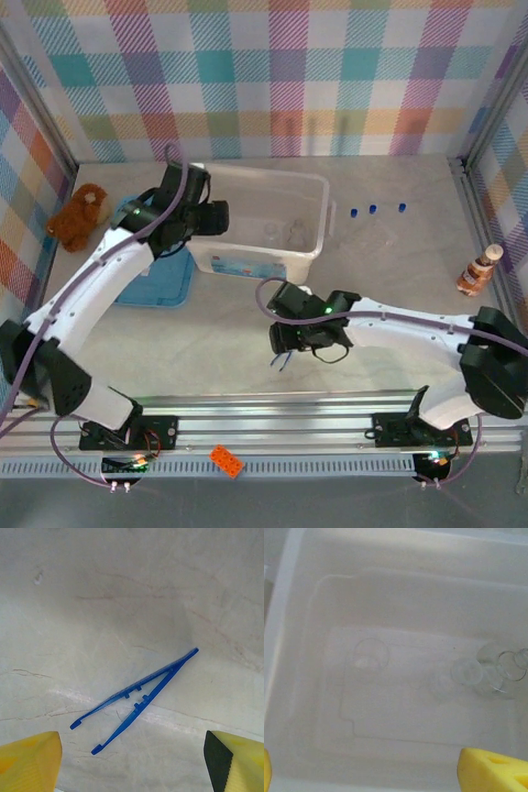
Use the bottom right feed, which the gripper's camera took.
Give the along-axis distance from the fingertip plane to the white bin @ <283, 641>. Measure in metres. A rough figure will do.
0.11 m
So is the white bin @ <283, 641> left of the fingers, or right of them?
left
